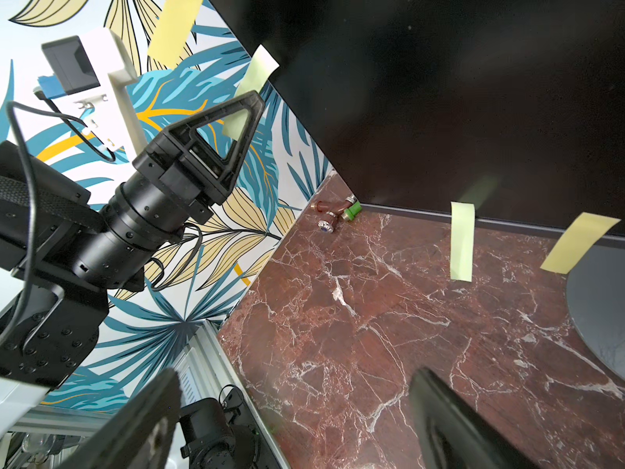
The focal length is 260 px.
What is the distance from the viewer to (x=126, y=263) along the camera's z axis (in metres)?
0.22

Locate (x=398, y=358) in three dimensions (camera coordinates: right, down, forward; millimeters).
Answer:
(130, 177, 418)

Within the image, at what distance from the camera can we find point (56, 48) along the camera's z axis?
0.16 m

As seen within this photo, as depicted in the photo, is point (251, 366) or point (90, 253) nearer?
point (90, 253)

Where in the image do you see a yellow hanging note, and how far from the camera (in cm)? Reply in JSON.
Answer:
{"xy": [578, 243], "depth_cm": 23.1}

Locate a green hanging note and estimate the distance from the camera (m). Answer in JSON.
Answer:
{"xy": [461, 243], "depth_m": 0.270}

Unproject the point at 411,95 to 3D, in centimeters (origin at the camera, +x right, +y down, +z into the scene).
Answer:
(6.5, -8.7, 18.0)

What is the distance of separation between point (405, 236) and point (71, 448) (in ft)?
2.86

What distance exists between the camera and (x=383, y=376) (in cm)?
41.5

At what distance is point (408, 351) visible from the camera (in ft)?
1.36

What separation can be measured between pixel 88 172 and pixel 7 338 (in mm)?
358

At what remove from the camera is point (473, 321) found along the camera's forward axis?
39.4 centimetres

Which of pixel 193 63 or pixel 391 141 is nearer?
pixel 391 141

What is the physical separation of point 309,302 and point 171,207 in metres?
0.39

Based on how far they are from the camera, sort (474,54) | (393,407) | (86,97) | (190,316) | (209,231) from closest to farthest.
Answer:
(474,54)
(86,97)
(393,407)
(209,231)
(190,316)

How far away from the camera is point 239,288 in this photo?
726mm

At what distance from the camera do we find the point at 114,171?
0.46 meters

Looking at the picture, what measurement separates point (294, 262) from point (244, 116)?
16.97 inches

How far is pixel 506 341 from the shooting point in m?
0.36
